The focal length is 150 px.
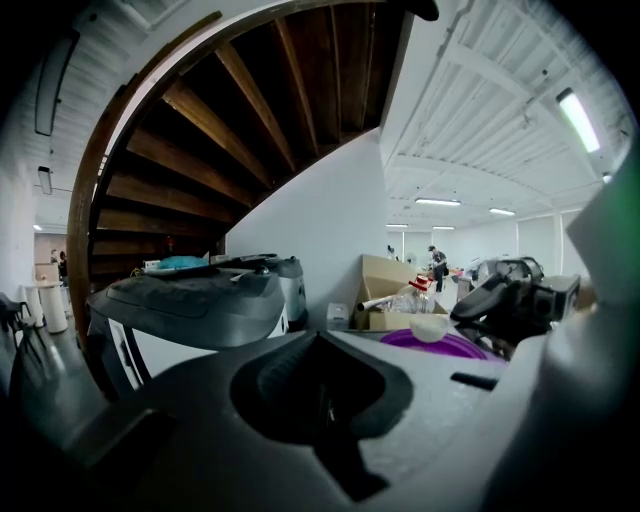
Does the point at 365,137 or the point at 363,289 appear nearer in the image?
the point at 363,289

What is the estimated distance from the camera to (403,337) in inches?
8.94

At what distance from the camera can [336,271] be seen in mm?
1446

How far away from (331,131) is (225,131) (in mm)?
898

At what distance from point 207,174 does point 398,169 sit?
2.459m

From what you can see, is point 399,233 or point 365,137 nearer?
point 365,137

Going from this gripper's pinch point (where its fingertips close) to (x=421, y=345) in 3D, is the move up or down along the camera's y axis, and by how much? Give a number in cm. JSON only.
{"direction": "down", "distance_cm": 10.7}

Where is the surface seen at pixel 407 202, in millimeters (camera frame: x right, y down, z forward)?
(2335, -1404, 3461)

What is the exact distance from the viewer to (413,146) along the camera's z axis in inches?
63.30

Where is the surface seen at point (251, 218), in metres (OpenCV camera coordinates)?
(-0.674, -0.388, 1.445)

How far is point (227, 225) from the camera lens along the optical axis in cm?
143.5

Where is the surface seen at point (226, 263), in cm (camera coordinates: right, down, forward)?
(-23.4, 1.8, 35.4)

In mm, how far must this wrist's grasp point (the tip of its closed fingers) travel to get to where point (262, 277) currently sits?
327

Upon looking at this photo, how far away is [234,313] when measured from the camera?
264mm

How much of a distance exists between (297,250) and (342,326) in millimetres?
806

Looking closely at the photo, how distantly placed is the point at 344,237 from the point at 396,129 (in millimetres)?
1233

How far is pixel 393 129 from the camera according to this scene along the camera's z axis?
3.723 ft

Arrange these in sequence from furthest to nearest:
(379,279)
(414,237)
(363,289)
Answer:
(414,237), (379,279), (363,289)

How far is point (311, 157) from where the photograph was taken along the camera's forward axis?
130.4cm

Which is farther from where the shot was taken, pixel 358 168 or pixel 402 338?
pixel 358 168

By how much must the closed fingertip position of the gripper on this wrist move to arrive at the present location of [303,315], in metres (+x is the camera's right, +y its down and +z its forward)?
(-0.115, 0.398, 0.993)

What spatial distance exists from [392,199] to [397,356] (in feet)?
14.488

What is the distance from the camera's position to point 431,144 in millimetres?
1475

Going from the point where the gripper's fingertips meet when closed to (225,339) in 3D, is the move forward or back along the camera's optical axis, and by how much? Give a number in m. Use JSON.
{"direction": "forward", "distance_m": 0.118}

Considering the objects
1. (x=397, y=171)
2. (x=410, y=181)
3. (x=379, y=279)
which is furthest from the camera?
(x=410, y=181)

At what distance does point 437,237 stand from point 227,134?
615.1 cm

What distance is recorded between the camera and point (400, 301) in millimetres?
828
